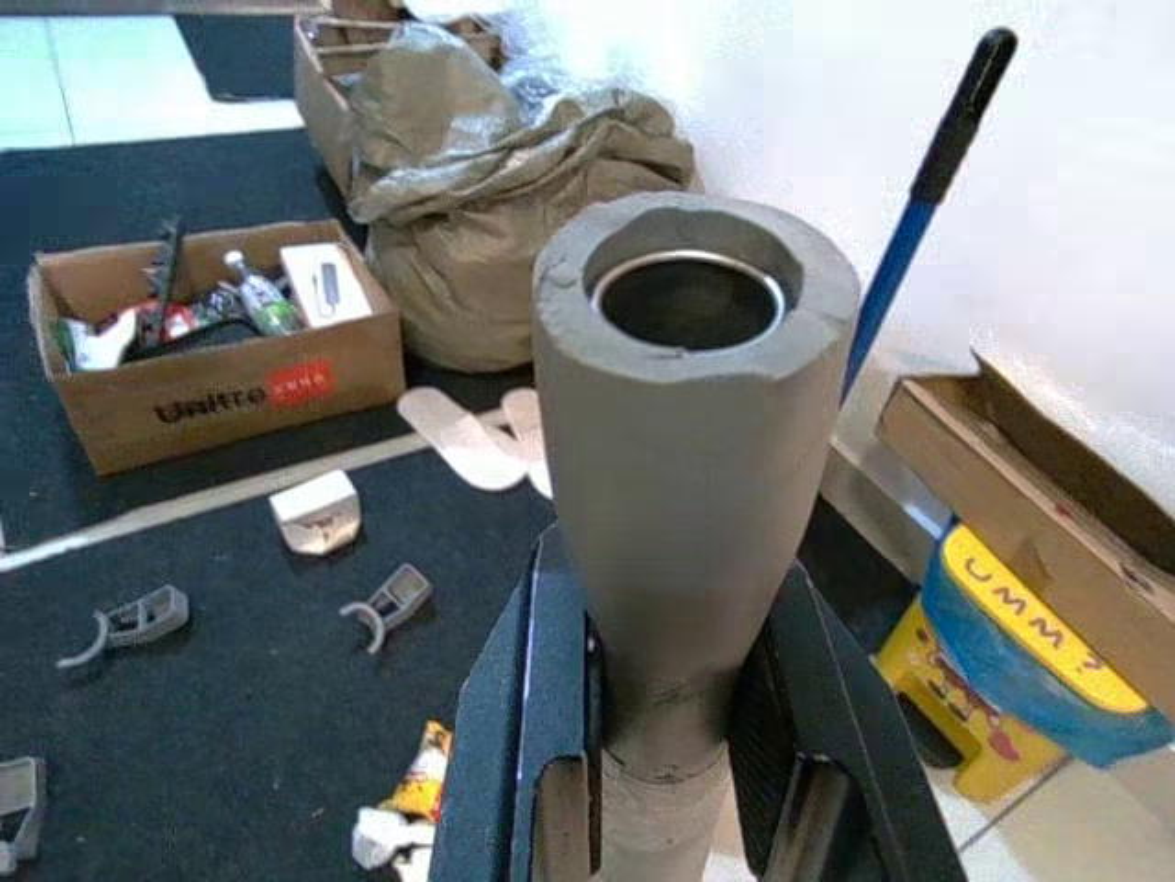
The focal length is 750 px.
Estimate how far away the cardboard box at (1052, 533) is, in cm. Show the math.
True size ~ 15.1 cm
Opposite edges: (1015, 572), (1113, 471)
Apparent size = sqrt((1113 - 1015)**2 + (572 - 471)**2) = 141 px
Distance = focal length * true size / apparent size = 750 * 15.1 / 141 = 80.3 cm
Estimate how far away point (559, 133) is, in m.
1.101
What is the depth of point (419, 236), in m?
1.117
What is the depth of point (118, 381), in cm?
96.7
